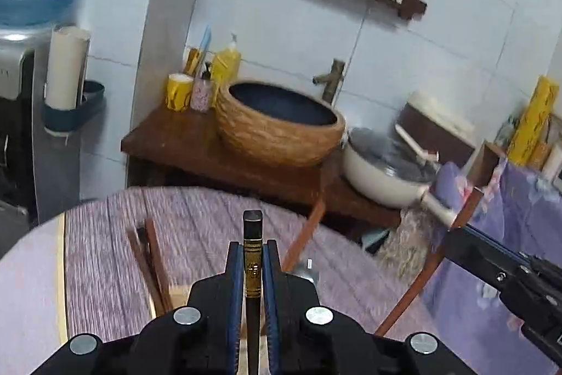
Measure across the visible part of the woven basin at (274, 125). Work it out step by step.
True size: about 34.9 cm
Edges: (215, 105), (337, 146)
Size in pixels = sqrt((337 - 215)^2 + (146 - 105)^2) = 129 px
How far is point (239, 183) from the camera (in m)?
0.851
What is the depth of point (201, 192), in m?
0.721
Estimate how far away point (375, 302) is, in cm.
56.0
